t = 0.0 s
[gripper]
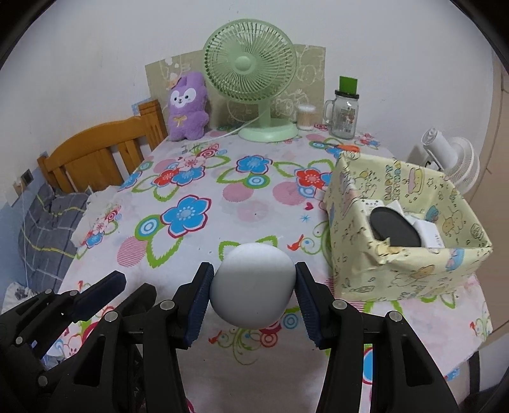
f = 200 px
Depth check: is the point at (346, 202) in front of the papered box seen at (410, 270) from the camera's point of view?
no

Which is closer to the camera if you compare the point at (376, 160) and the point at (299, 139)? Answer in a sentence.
The nearer to the camera, of the point at (376, 160) and the point at (299, 139), is the point at (376, 160).

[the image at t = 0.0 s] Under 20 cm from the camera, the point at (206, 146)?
no

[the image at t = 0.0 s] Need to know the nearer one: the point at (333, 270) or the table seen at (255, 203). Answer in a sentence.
Of the point at (333, 270) and the table seen at (255, 203), nearest the camera position is the point at (333, 270).

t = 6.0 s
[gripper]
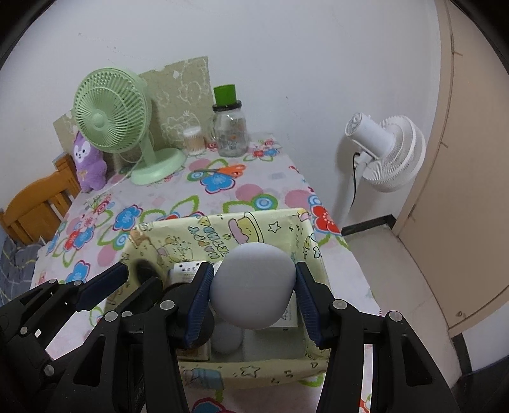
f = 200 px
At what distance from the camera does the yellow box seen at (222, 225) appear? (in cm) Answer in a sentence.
The camera sees the yellow box seen at (222, 225) at a depth of 20.2 cm.

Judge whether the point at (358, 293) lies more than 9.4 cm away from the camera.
yes

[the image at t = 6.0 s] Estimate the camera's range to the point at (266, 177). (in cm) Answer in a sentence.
The camera sees the point at (266, 177) at a depth of 41.2 cm.

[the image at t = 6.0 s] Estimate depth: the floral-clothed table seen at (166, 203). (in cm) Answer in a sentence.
The estimated depth of the floral-clothed table seen at (166, 203) from the camera is 38.2 cm.

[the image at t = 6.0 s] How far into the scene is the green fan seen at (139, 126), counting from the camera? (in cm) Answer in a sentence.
Along the camera's viewing axis, the green fan seen at (139, 126) is 33.0 cm out.

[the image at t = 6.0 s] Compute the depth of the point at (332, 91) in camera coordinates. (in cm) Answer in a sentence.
The point at (332, 91) lies at roughly 52.1 cm from the camera.

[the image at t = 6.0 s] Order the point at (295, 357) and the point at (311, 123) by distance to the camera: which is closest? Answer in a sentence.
Between the point at (295, 357) and the point at (311, 123), the one closer to the camera is the point at (295, 357).

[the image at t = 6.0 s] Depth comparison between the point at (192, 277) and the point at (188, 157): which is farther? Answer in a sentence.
Of the point at (192, 277) and the point at (188, 157), the camera is farther from the point at (188, 157).

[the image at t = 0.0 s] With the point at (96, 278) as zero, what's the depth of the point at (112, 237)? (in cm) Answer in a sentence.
From the camera, the point at (112, 237) is more distant than the point at (96, 278) by 6.0 cm.

